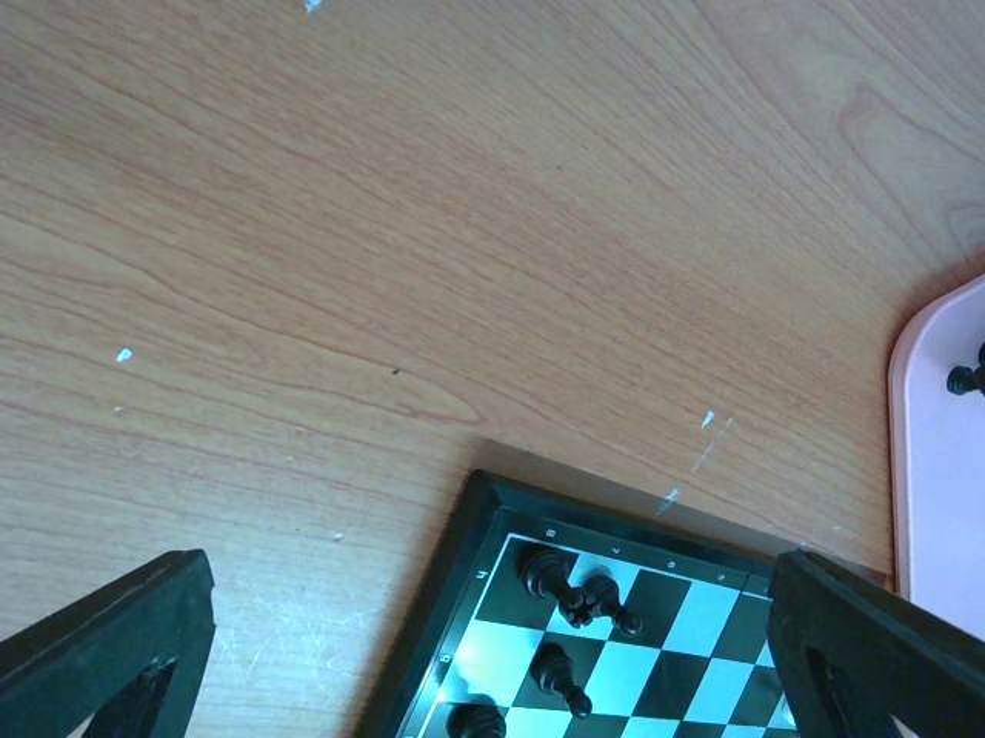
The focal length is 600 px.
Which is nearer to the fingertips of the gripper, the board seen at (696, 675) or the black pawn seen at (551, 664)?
the black pawn
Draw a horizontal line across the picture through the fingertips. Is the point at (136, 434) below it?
no
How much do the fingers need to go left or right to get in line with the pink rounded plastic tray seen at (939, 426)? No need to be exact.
right 24 centimeters
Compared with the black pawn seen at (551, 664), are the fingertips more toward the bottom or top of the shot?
top
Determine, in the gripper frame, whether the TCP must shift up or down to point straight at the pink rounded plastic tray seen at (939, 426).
down
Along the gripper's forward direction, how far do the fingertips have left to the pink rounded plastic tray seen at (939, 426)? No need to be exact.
approximately 21 centimeters
